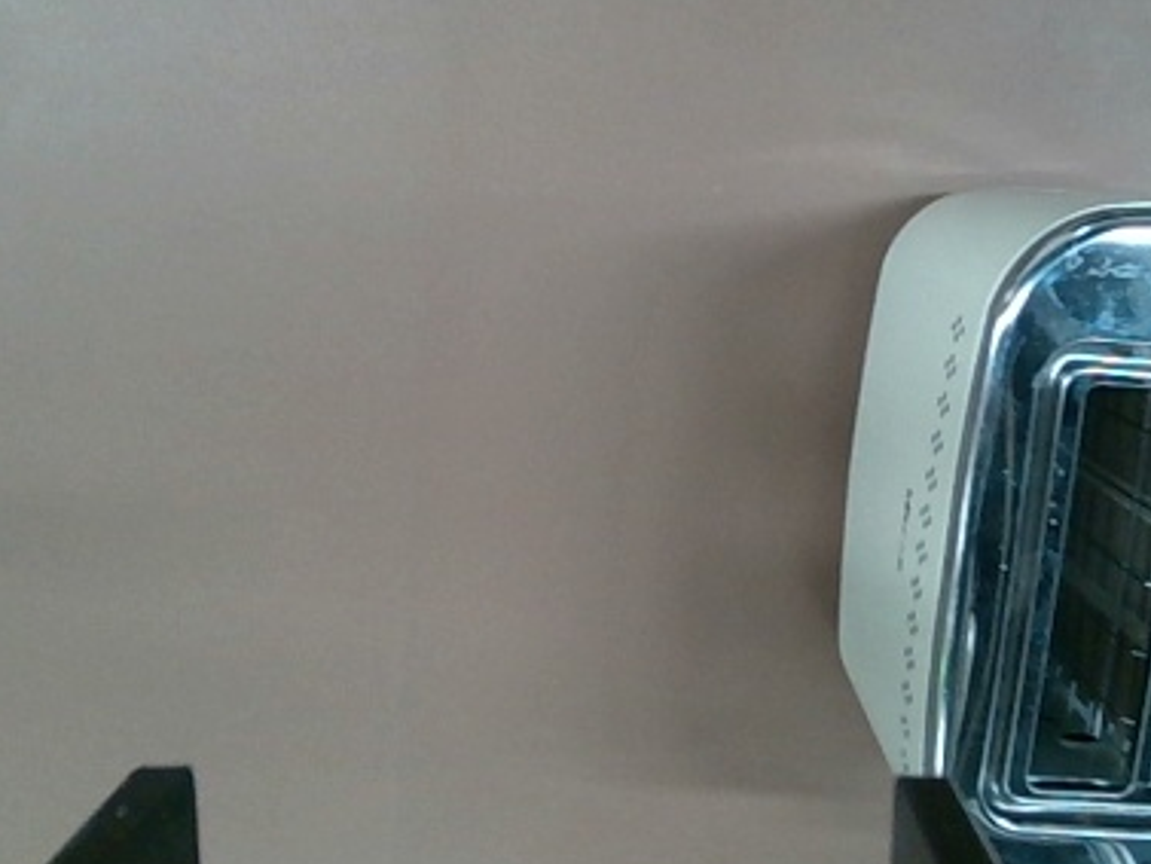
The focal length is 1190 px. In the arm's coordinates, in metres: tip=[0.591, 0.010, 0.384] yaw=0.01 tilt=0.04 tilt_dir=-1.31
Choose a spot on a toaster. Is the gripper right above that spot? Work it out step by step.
Toaster: pixel (1146, 520)
Spot straight below the gripper: (593, 371)
Offset right in the picture ≈ 0.187 m
Offset up in the picture ≈ -0.029 m
Picture right, in the arm's axes = (cos(yaw), sin(yaw)) = (cos(0.01), sin(0.01)) = (1.000, 0.010)
Picture up, in the arm's axes = (-sin(yaw), cos(yaw)) = (-0.010, 1.000)
Move = offset right * picture right + offset up * picture up = 0.187 * (1.000, 0.010) + (-0.029) * (-0.010, 1.000) = (0.187, -0.027) m
New position = tip + move = (0.591, 0.010) + (0.187, -0.027) = (0.778, -0.017) m
Length of the move = sqrt(0.187^2 + (-0.027)^2) = 0.189 m
Lined up (within 0.02 m)? 0.189 >= 0.02, so no
